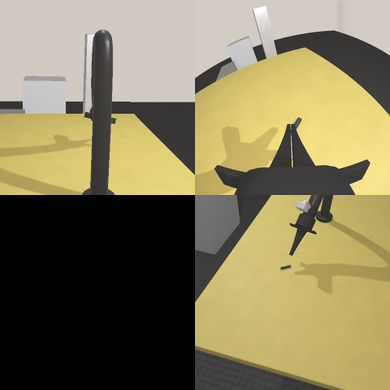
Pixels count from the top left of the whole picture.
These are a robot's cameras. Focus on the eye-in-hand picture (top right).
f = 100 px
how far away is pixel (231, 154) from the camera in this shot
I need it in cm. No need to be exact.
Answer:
18 centimetres or so.
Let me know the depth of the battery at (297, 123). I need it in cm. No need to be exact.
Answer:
The battery at (297, 123) sits about 22 centimetres away.
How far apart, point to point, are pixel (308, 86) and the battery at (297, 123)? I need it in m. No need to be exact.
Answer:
The distance is about 0.13 metres.
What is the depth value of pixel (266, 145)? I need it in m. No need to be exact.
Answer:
0.20 metres.
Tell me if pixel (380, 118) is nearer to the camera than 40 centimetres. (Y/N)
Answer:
Y.
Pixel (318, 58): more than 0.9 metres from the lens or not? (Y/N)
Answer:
N.
